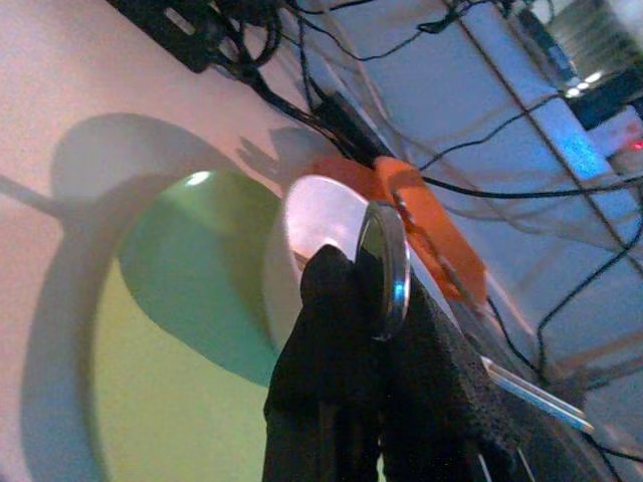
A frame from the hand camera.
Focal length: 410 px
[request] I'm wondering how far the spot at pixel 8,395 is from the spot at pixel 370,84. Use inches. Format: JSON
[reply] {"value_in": 20.3}
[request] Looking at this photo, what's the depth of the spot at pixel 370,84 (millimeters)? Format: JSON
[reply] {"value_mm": 544}
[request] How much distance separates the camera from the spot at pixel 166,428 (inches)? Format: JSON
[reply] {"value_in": 6.1}
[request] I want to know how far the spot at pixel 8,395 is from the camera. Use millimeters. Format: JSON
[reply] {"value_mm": 133}
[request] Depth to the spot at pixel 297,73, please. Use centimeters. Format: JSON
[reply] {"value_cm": 53.1}
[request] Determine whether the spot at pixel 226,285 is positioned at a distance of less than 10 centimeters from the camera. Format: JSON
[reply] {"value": false}
